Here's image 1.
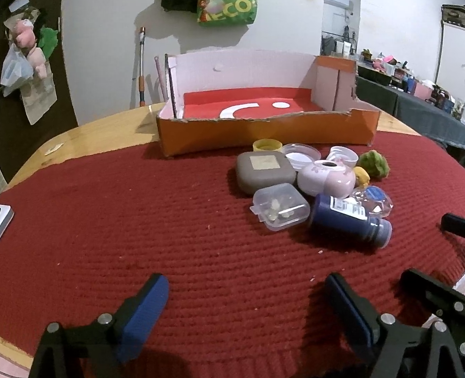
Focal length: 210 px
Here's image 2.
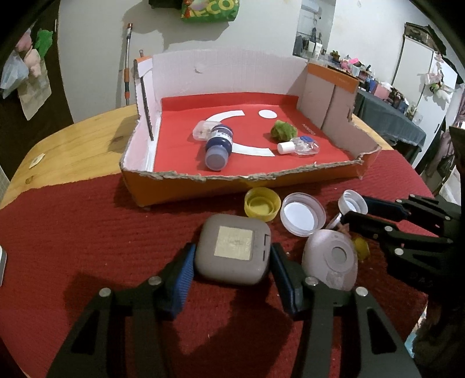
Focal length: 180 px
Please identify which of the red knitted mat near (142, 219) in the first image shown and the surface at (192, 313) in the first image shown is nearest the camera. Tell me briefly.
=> the surface at (192, 313) in the first image shown
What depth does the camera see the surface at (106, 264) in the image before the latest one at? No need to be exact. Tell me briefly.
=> Maybe 122 millimetres.
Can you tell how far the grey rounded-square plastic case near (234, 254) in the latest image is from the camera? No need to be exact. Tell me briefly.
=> It's roughly 107 millimetres from the lens.
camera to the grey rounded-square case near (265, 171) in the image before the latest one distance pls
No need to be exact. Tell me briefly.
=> Close to 166 millimetres.
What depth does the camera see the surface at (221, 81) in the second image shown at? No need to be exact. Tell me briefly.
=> Estimated at 250 millimetres.
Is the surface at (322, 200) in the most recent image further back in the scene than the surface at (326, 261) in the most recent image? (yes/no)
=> Yes
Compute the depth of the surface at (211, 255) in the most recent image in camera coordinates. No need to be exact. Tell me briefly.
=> Estimated at 105 millimetres.
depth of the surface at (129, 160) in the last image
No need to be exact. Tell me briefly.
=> Approximately 121 millimetres.
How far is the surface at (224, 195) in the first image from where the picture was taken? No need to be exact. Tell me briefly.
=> Maybe 171 millimetres.
